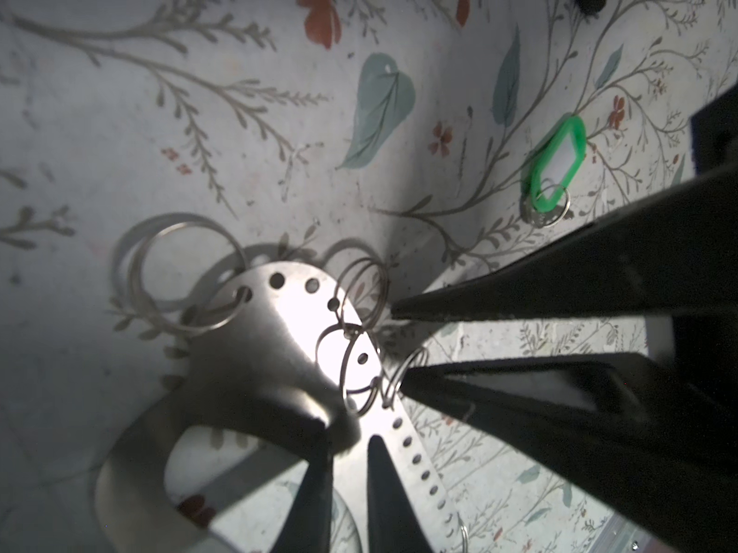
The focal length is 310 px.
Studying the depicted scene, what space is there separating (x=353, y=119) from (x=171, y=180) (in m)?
0.05

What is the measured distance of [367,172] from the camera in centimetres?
9.3

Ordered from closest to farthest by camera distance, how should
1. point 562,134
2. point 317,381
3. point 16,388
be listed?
point 16,388, point 317,381, point 562,134

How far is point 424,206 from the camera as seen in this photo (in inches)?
4.25

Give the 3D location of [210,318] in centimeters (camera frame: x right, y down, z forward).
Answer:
(-4.0, 1.0, 7.5)

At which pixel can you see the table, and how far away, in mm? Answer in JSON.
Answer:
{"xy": [97, 120], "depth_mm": 57}

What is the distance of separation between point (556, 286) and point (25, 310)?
0.351ft

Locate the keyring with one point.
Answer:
(555, 165)

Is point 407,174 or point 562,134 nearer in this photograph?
point 407,174

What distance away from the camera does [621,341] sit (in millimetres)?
229

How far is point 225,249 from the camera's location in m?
0.07

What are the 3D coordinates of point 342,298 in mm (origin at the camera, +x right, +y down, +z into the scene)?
(-8, 6, 93)

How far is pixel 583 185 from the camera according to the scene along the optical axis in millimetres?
163

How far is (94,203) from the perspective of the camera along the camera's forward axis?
0.06 m

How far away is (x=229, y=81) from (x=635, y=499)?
115 mm

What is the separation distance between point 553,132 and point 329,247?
0.382 ft

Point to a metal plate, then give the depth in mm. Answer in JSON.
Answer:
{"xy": [269, 355], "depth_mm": 84}

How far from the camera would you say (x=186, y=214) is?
69 millimetres

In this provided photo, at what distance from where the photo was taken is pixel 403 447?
0.12 meters

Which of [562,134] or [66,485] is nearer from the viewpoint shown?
[66,485]
